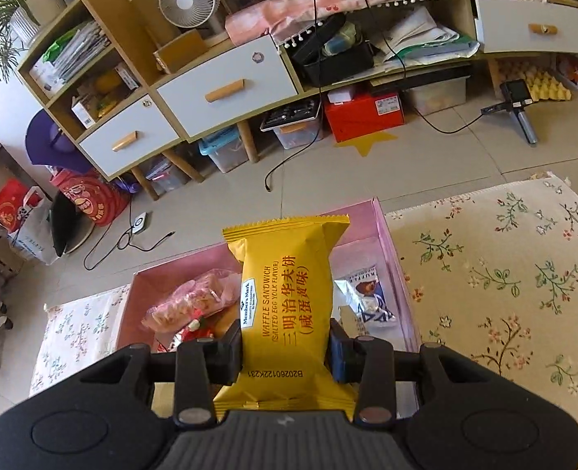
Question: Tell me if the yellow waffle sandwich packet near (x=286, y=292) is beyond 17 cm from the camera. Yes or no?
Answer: No

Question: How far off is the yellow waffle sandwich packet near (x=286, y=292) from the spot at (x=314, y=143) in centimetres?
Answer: 89.8 cm

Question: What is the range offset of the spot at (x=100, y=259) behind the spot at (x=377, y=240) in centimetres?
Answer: 81.5 cm

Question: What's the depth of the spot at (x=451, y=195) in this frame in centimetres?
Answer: 64.3 cm

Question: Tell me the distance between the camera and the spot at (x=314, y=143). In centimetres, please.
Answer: 95.8 cm

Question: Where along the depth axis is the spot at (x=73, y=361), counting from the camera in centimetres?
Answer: 31.8 cm

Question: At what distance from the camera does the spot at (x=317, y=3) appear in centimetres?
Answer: 60.7 cm

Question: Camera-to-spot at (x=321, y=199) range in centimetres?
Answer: 79.4 cm

